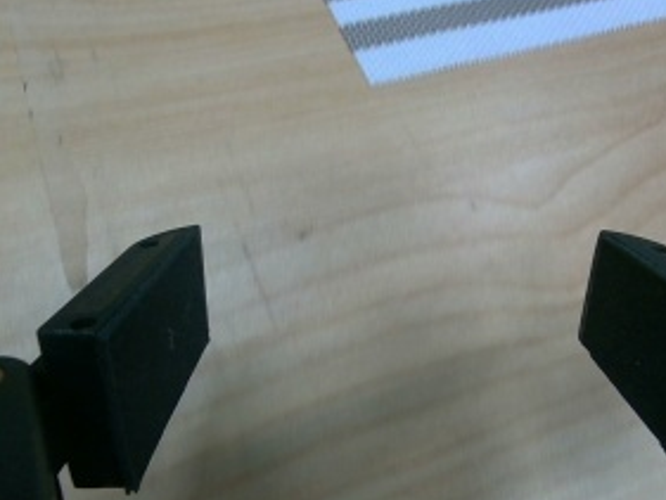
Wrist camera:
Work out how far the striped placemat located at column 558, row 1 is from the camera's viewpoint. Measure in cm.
around 17.9 cm

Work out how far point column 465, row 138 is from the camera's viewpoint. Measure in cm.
around 15.1 cm

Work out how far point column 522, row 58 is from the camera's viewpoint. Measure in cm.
around 16.6 cm

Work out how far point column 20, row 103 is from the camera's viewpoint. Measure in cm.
around 14.3 cm

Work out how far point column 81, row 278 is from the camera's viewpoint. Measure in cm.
around 12.5 cm

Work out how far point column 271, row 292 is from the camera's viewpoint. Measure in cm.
around 12.7 cm

